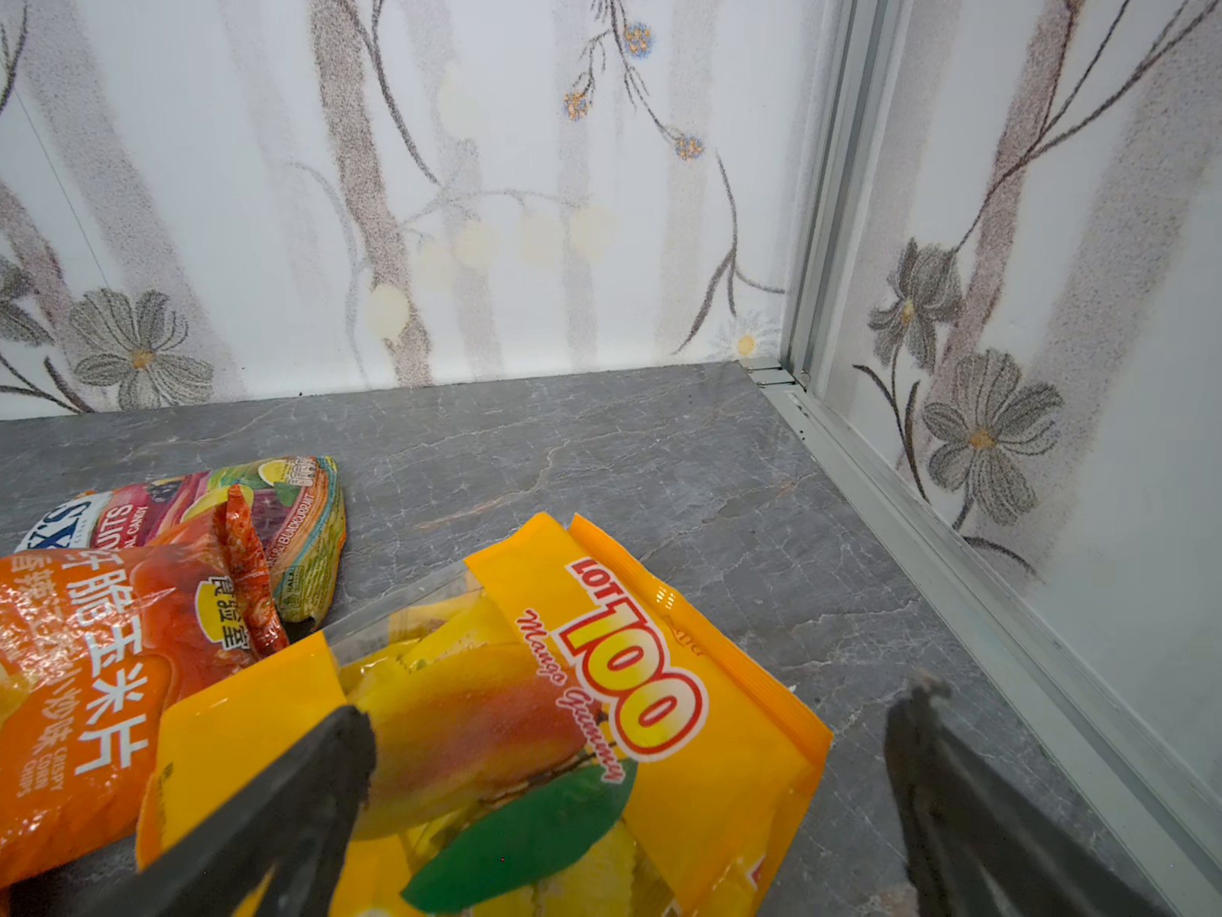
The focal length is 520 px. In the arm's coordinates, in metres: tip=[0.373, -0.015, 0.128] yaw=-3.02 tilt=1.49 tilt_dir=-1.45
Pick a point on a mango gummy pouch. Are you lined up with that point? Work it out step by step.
Mango gummy pouch: pixel (600, 762)
Spot straight below the gripper: (624, 895)
Gap right in the image ≈ -0.006 m
Gap up in the image ≈ 0.027 m
Image right, in the arm's axes = (cos(yaw), sin(yaw)) = (cos(-3.02), sin(-3.02)) = (-0.993, -0.121)
Image up, in the arm's axes = (-sin(yaw), cos(yaw)) = (0.121, -0.993)
Move = gap right × image right + gap up × image up = -0.006 × (-0.993, -0.121) + 0.027 × (0.121, -0.993) = (0.009, -0.026) m
Goal = tip + move = (0.373, -0.015) + (0.009, -0.026) = (0.382, -0.041) m
Length of the move = √(0.009² + (-0.026)²) = 0.028 m
Lined up (within 0.02 m)? 0.028 ≥ 0.02, so no
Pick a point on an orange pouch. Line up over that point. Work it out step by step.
Orange pouch: pixel (35, 654)
Spot straight below the gripper: (624, 895)
Gap right in the image ≈ -0.201 m
Gap up in the image ≈ 0.063 m
Image right, in the arm's axes = (cos(yaw), sin(yaw)) = (cos(-3.02), sin(-3.02)) = (-0.993, -0.121)
Image up, in the arm's axes = (-sin(yaw), cos(yaw)) = (0.121, -0.993)
Move = gap right × image right + gap up × image up = -0.201 × (-0.993, -0.121) + 0.063 × (0.121, -0.993) = (0.207, -0.038) m
Goal = tip + move = (0.373, -0.015) + (0.207, -0.038) = (0.580, -0.053) m
Length of the move = √(0.207² + (-0.038)²) = 0.210 m
Lined up before the move (within 0.02 m)? 0.210 ≥ 0.02, so no
